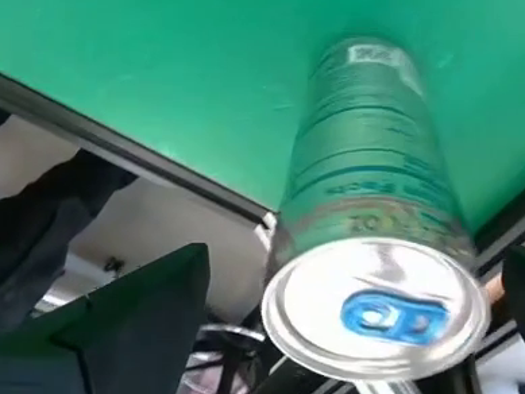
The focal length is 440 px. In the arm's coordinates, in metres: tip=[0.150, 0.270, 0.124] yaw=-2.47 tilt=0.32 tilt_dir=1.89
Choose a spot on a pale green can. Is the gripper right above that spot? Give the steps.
Pale green can: at (374, 186)
Going straight down, the gripper lands at: (357, 262)
Error right in the picture ≈ 0.003 m
Error up in the picture ≈ 0.021 m
Picture right, in the arm's axes = (cos(yaw), sin(yaw)) = (cos(-2.47), sin(-2.47)) = (-0.783, -0.622)
Picture up, in the arm's axes = (-sin(yaw), cos(yaw)) = (0.622, -0.783)
Move = error right · picture right + error up · picture up = 0.003 · (-0.783, -0.622) + 0.021 · (0.622, -0.783) = (0.011, -0.018) m
Goal = tip + move = (0.150, 0.270) + (0.011, -0.018) = (0.161, 0.252) m
Length of the move = √(0.011² + (-0.018)²) = 0.021 m
Lined up (within 0.02 m)? 0.021 ≥ 0.02, so no
